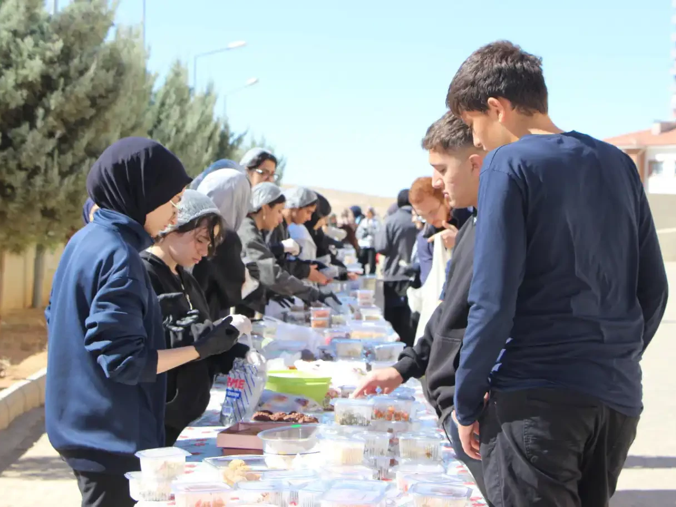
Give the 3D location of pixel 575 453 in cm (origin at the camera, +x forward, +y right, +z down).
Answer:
(228, 57, 48)

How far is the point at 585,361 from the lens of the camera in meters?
2.28

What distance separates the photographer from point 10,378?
987cm

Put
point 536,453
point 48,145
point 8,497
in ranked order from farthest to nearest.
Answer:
point 48,145 → point 8,497 → point 536,453

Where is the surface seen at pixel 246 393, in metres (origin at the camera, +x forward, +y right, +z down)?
(3.44, -0.33, 0.51)

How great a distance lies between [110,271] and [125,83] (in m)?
7.92

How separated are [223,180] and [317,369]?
1.29m

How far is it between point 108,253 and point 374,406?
42.1 inches

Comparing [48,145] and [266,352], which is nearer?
[266,352]

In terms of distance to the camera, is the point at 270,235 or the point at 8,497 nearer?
the point at 8,497

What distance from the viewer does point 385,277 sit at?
31.3 ft

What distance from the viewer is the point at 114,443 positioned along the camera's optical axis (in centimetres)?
265

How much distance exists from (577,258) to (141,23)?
1206cm

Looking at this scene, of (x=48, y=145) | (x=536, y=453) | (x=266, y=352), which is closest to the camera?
(x=536, y=453)

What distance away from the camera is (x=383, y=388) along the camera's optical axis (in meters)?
3.38

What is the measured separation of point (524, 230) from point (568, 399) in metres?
0.42

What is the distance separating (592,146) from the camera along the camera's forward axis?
238cm

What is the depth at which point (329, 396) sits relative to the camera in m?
3.82

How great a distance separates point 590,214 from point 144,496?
1.34 meters

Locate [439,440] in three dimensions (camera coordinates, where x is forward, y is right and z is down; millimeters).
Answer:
(2861, 307, 565)

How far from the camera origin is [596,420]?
2289mm

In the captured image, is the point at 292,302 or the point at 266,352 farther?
the point at 292,302

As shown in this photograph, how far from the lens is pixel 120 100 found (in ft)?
32.8
